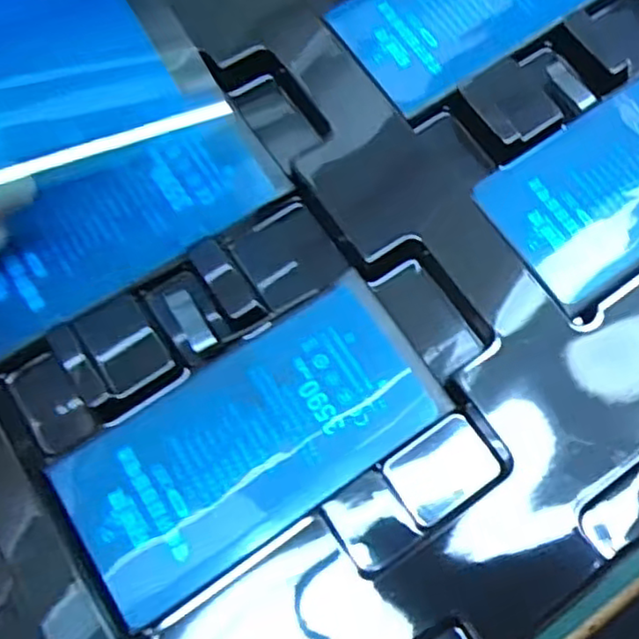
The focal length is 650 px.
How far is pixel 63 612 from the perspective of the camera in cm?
15.0

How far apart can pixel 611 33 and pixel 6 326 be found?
18.3cm

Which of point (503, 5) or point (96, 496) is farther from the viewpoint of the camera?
point (503, 5)

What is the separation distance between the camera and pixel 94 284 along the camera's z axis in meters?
0.18

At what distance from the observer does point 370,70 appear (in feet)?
0.62

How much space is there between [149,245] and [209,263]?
0.02 m

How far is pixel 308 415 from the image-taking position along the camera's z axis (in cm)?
16.1

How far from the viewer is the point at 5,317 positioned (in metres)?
0.18

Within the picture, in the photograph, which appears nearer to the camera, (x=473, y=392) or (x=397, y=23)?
(x=473, y=392)

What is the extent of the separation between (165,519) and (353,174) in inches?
3.83

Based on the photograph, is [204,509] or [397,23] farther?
[397,23]

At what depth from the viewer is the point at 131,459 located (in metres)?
0.16

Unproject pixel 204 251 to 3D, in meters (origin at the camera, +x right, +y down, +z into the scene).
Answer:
(-0.027, -0.017, 0.176)

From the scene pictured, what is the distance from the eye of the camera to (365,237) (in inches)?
6.72

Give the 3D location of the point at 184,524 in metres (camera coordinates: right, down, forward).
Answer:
(-0.029, 0.046, 0.157)

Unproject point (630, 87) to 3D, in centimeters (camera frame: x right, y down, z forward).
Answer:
(9.0, -6.7, 17.5)

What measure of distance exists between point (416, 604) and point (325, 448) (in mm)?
42

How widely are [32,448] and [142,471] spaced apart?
2.8 centimetres

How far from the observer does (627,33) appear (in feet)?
0.60

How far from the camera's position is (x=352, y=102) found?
0.19 meters

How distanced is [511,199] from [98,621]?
0.456 feet
